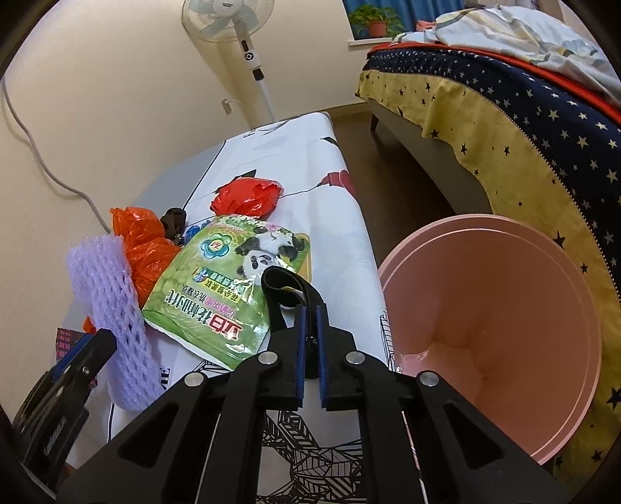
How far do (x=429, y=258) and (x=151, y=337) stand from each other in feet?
0.937

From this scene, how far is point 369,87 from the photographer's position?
79.5 centimetres

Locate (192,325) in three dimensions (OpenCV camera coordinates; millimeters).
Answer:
(-82, 49, 146)

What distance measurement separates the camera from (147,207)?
0.391 metres

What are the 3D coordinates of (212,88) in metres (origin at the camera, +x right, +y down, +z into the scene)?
(-0.484, -0.822, 0.898)

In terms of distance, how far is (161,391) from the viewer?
12.8 cm

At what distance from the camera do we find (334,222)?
204 millimetres

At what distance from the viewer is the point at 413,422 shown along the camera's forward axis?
0.192 feet

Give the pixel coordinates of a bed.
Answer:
[523,128]

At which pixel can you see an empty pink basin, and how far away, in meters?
(504, 310), 0.232 meters

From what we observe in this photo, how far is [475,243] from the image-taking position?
8.52 inches

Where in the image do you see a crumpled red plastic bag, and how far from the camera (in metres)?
(248, 198), 0.228 metres

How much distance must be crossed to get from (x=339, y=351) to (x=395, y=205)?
2.403 ft

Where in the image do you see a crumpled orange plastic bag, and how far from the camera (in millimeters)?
(144, 247), 168 millimeters

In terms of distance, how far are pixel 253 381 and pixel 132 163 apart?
641mm

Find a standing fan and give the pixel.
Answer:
(232,19)

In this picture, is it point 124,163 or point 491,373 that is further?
point 124,163

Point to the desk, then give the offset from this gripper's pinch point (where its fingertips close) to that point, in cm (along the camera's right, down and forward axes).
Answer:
[333, 217], offset (2.0, -6.9, 7.9)

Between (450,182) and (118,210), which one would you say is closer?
(118,210)

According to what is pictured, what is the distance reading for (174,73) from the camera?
1.951ft

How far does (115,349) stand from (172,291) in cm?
6.6

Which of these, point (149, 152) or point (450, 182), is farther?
point (149, 152)

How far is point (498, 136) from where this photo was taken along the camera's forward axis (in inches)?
8.28
